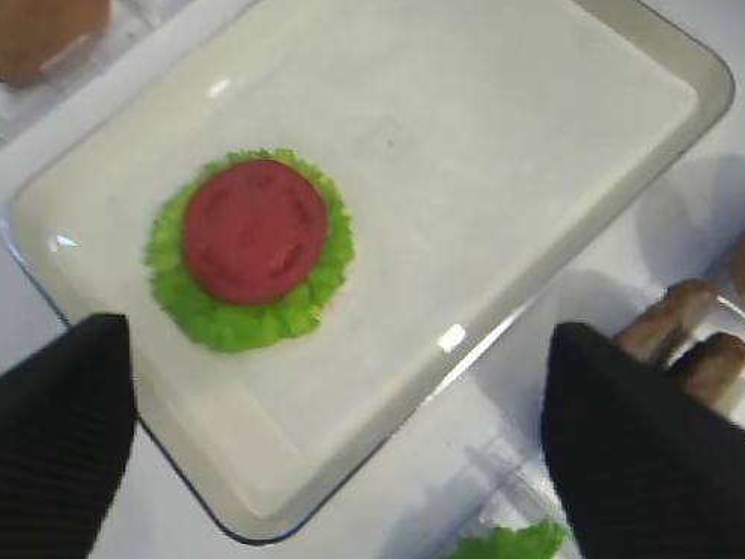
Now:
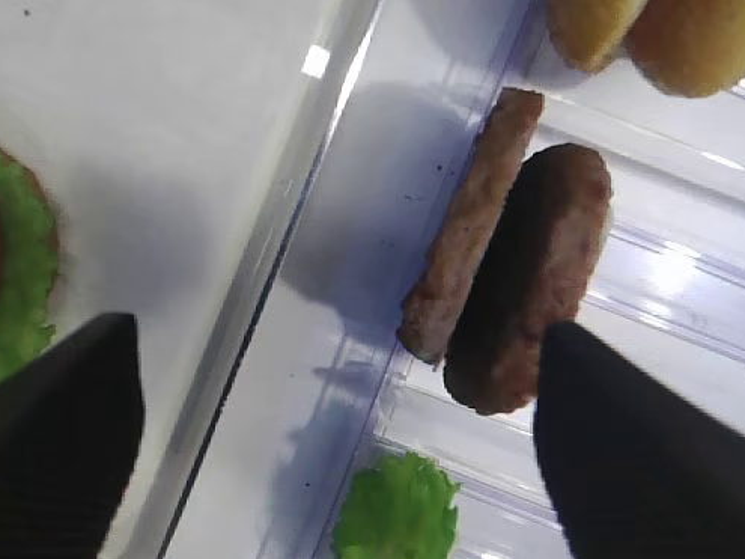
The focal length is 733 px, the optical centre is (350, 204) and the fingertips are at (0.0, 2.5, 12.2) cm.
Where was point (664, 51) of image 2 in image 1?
out of view
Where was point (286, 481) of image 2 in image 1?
[409, 528]
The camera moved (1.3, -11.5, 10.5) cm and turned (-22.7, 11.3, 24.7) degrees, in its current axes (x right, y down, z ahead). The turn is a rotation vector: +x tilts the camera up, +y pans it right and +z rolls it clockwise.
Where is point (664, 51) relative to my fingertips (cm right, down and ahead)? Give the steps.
Match in image 1: out of view, so can't triangulate
Estimated depth ≈ 22.7 cm
Right of the camera = (x − centre x) × depth ÷ focal length = (664 − 350) × 22.7 ÷ 733 = 9.7 cm
Down from the camera = (y − centre y) × depth ÷ focal length = (51 − 204) × 22.7 ÷ 733 = -4.7 cm
Offset = (right, down, depth) − fingertips = (9.7, -4.7, 22.7) − (0.0, 2.5, 12.2) = (9.7, -7.2, 10.5) cm
If I closed now, would that point be between the fingertips? no
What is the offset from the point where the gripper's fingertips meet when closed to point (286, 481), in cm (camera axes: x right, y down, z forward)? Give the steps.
Match in image 1: (409, 528)
Lens distortion: small
Corrected for the turn = (409, 528) rotated by (22.7, -11.3, -24.7) degrees = (327, 206)
Parallax in y = 206 − 481 = -275 px
Pixels from centre = 206 − 204 = 2 px
Depth = (focal length × move down − pixels from centre × move ahead) ÷ parallax = (733 × (-11.5) − 2 × 10.5) ÷ (-275) = (-8429.5 − 21) ÷ (-275) = -8450.5 ÷ (-275) = 30.7 cm
Right of the camera = (x − centre x) × depth ÷ focal length = (286 − 350) × 30.7 ÷ 733 = -2.7 cm
Down from the camera = (y − centre y) × depth ÷ focal length = (481 − 204) × 30.7 ÷ 733 = 11.6 cm
Offset = (right, down, depth) − fingertips = (-2.7, 11.6, 30.7) − (0.0, 2.5, 12.2) = (-2.7, 9.1, 18.5) cm
If I closed now, would that point be between the fingertips? no
